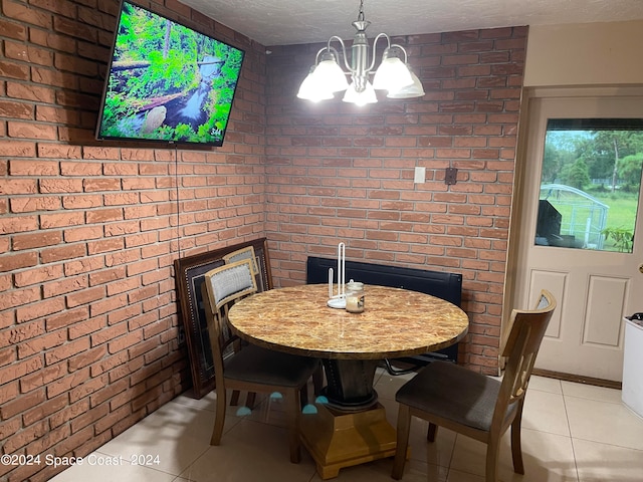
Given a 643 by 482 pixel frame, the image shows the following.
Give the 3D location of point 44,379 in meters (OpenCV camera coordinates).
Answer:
(-1.18, 0.59, 2.00)

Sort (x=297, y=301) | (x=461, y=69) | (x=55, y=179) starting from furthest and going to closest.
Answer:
(x=461, y=69)
(x=297, y=301)
(x=55, y=179)

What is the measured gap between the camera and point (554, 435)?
250 centimetres

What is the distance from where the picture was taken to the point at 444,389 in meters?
2.05

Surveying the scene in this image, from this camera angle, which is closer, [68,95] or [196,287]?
[68,95]

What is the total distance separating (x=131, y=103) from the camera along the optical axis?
2.15m

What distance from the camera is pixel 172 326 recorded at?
2.76m

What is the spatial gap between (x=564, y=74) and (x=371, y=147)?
1.25 m

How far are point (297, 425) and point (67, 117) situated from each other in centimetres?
169

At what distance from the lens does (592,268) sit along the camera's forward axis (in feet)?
10.1

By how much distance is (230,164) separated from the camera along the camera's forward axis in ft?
10.5

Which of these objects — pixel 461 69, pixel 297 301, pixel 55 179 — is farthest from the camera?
pixel 461 69

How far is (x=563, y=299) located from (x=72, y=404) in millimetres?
2961

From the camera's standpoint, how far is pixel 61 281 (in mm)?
2041

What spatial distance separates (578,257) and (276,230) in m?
2.12

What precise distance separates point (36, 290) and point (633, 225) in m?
3.32

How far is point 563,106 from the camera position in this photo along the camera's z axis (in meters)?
3.01

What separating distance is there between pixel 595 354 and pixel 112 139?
126 inches

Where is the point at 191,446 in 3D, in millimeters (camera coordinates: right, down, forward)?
(-641, 1012, 2320)

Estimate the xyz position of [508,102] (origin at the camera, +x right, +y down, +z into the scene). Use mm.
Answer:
(1161, -856, 2920)

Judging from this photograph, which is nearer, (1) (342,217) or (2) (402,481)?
(2) (402,481)

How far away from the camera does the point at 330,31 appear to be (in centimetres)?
301

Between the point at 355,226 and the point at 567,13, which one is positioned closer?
the point at 567,13
